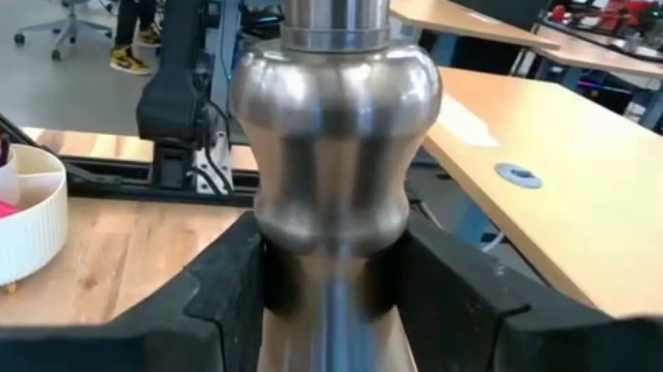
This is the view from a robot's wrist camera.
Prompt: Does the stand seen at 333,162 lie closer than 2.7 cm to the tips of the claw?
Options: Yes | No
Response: No

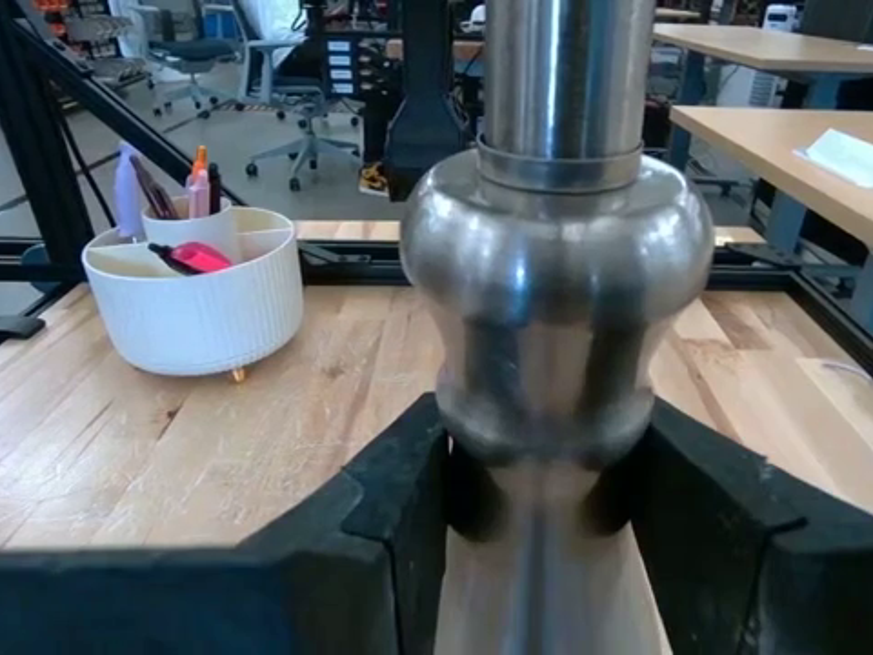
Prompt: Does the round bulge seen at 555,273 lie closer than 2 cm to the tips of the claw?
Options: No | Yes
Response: No

